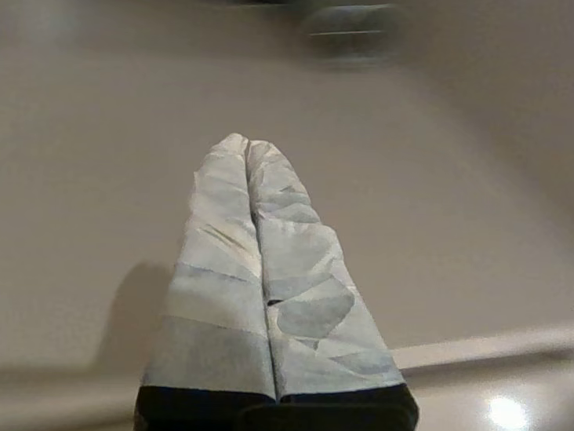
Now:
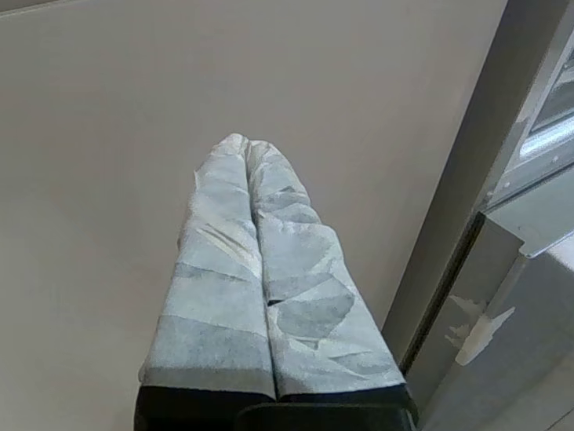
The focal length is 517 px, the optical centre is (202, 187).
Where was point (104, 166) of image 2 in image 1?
out of view
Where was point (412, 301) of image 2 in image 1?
out of view
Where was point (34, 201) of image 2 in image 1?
out of view
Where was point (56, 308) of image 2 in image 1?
out of view
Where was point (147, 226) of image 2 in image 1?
out of view
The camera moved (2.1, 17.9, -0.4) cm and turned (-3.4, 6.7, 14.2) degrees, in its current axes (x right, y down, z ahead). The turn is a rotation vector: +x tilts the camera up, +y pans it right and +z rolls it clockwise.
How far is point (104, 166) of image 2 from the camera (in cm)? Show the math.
Same point in image 1: out of view, so can't triangulate
Depth by eye ≈ 30.5 cm
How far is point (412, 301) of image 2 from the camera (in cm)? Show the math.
Same point in image 1: out of view, so can't triangulate
Depth by eye ≈ 70.8 cm
